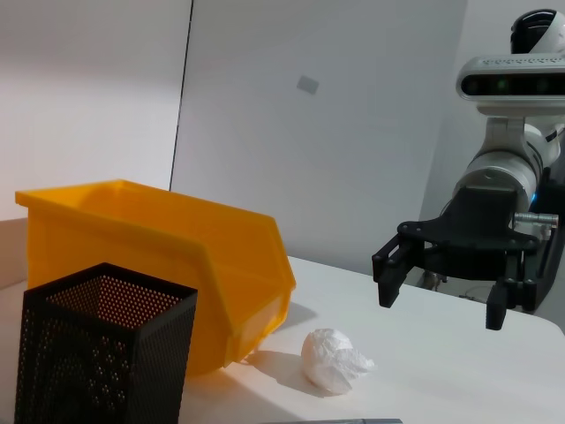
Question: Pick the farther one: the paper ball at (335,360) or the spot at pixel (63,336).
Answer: paper ball at (335,360)

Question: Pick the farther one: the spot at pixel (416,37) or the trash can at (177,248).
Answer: spot at pixel (416,37)

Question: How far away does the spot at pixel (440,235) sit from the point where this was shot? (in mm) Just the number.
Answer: 400

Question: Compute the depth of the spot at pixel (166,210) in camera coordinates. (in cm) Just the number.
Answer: 55.5

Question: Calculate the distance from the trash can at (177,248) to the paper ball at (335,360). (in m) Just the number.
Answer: 0.160

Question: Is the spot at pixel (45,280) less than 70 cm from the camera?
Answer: Yes

